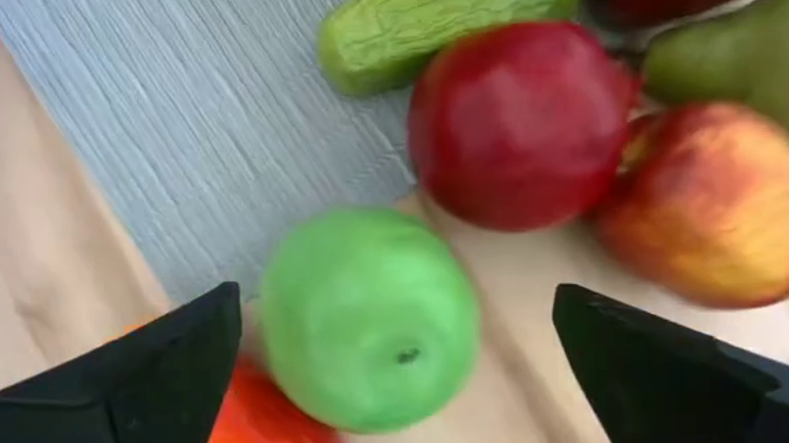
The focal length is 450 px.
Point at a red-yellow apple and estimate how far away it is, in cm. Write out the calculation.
Location: (703, 199)
Edge pixels: (670, 288), (780, 129)
Size in the image = sqrt((780 - 670)^2 + (288 - 129)^2) = 193 px
Actual size ≈ 7.0 cm
Distance from the camera = focal length * actual size / size in the image = 450 * 7.0 / 193 = 16.3 cm
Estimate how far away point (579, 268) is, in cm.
21.7
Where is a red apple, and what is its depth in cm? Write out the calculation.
Location: (517, 125)
Edge pixels: (412, 97), (621, 147)
Size in the image = sqrt((621 - 412)^2 + (147 - 97)^2) = 215 px
Actual size ≈ 7.6 cm
Distance from the camera = focal length * actual size / size in the image = 450 * 7.6 / 215 = 15.9 cm
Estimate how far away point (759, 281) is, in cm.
15.9
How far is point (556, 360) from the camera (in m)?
0.212
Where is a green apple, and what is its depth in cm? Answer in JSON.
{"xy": [367, 316], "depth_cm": 13.7}
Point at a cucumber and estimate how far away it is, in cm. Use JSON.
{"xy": [442, 24], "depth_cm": 17.8}
